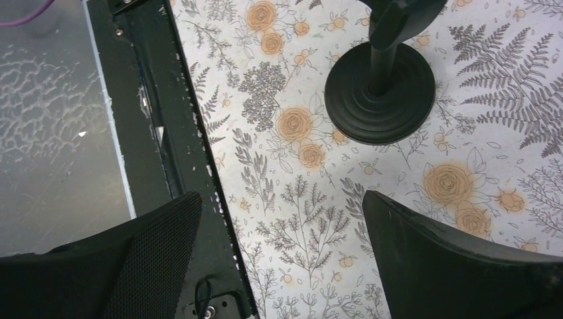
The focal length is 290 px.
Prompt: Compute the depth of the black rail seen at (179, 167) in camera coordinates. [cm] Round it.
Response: Looks like 36 cm.

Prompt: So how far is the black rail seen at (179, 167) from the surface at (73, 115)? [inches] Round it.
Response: The distance is about 8 in.

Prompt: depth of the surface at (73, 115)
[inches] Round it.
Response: Close to 16 in.

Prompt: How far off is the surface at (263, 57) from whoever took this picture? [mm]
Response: That's 350 mm.

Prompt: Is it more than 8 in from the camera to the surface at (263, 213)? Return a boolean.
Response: true

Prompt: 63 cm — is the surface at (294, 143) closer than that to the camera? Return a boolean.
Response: true

